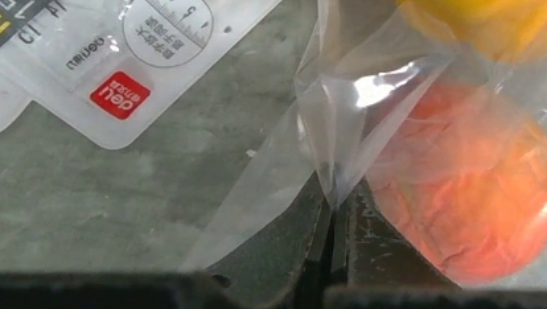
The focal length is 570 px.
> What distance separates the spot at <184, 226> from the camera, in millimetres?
~208mm.
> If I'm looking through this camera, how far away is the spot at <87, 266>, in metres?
~0.206m.
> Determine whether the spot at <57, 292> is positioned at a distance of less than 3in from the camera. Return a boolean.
True
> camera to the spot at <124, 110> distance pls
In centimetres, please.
~17.8cm.
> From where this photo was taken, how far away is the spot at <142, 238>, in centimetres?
~20.6cm.
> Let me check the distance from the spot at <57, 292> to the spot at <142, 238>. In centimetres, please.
~17.3cm.
